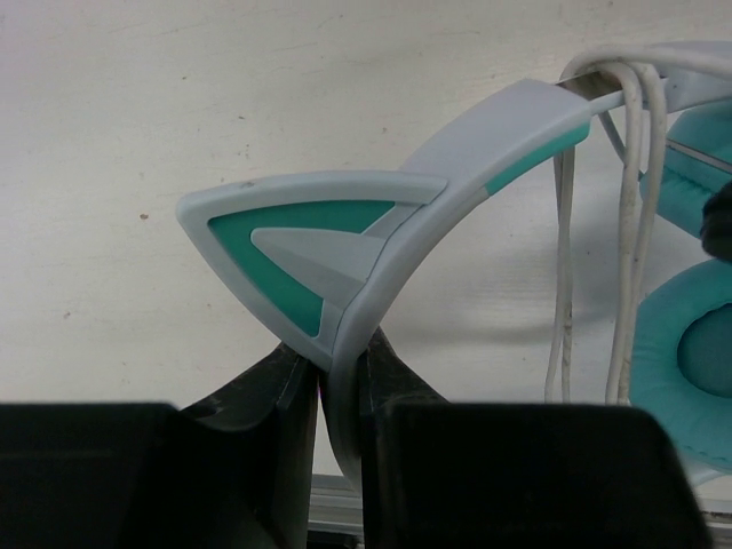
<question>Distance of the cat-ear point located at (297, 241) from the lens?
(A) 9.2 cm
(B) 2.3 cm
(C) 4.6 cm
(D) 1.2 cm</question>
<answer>A</answer>
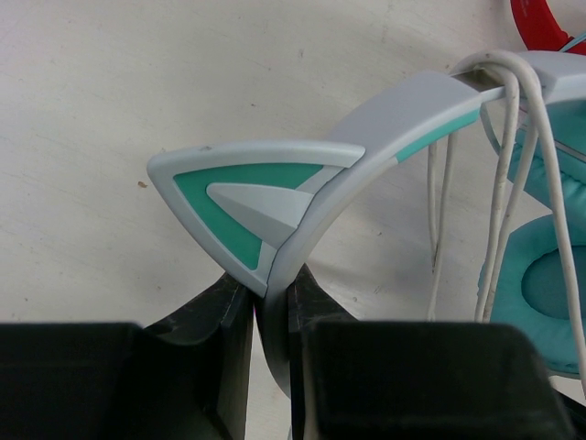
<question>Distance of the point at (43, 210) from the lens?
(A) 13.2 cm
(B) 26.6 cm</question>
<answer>B</answer>
